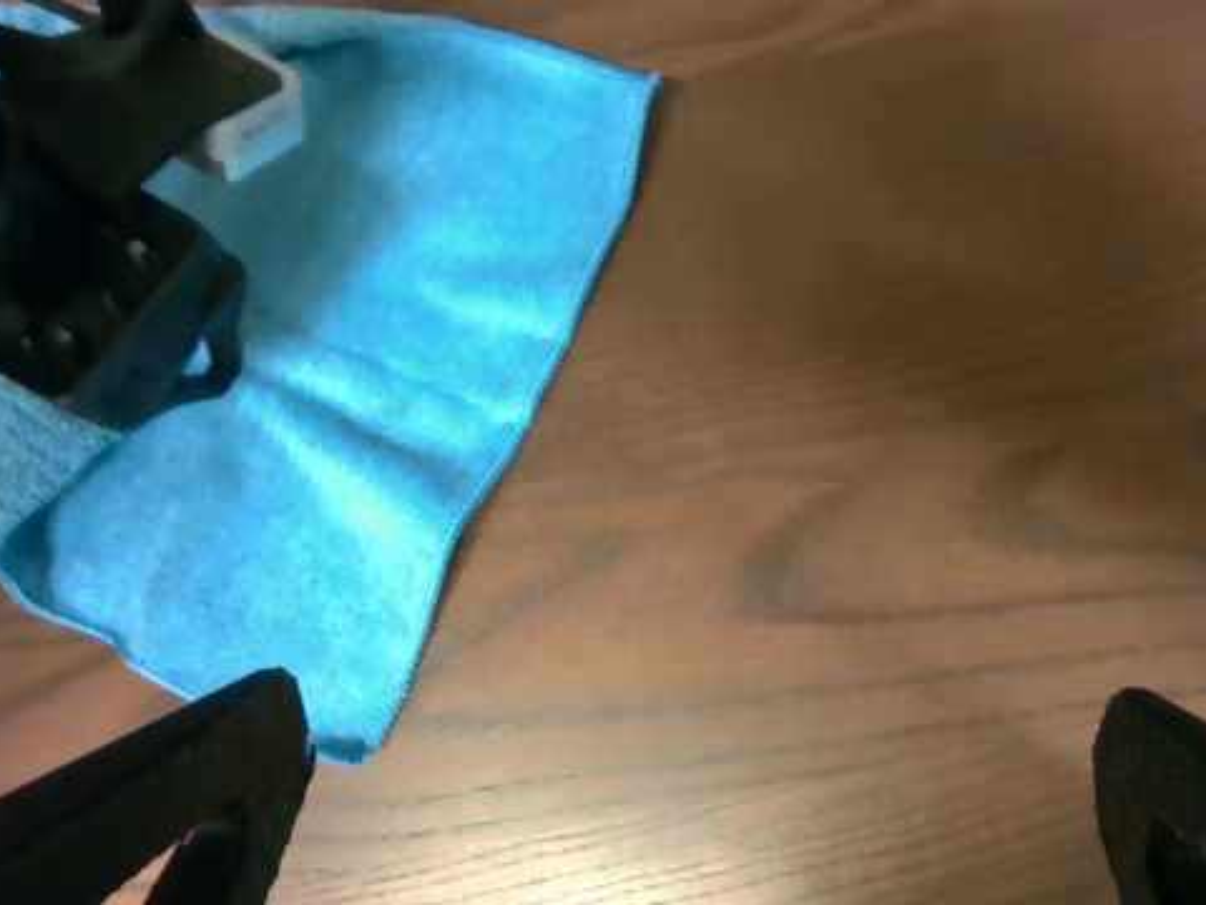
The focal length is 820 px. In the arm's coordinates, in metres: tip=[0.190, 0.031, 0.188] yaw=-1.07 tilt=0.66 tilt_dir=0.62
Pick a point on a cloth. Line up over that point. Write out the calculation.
Cloth: at (232, 539)
Spot straight below the gripper: (749, 675)
Offset right in the picture ≈ -0.198 m
Offset up in the picture ≈ 0.048 m
Picture right, in the arm's axes = (cos(yaw), sin(yaw)) = (cos(-1.07), sin(-1.07)) = (0.480, -0.877)
Picture up, in the arm's axes = (-sin(yaw), cos(yaw)) = (0.877, 0.480)
Move = offset right * picture right + offset up * picture up = -0.198 * (0.480, -0.877) + 0.048 * (0.877, 0.480) = (-0.053, 0.197) m
New position = tip + move = (0.190, 0.031) + (-0.053, 0.197) = (0.137, 0.228) m
Length of the move = sqrt((-0.053)^2 + 0.197^2) = 0.204 m
Already lined up (within 0.02 m)? 0.204 >= 0.02, so no
